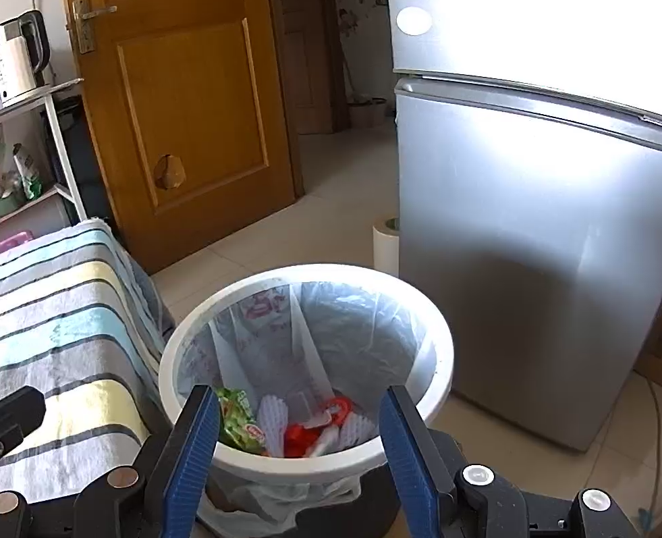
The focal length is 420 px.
Compare the surface at (389, 119) with the surface at (65, 123): which one is closer to the camera?
=> surface at (65, 123)
Can you tell if the surface at (615, 67) is closer to the camera than the surface at (355, 491)?
=> no
what is distance of the surface at (311, 472) to the camera
Answer in centimetres. Leave out the unit.
=> 23.2
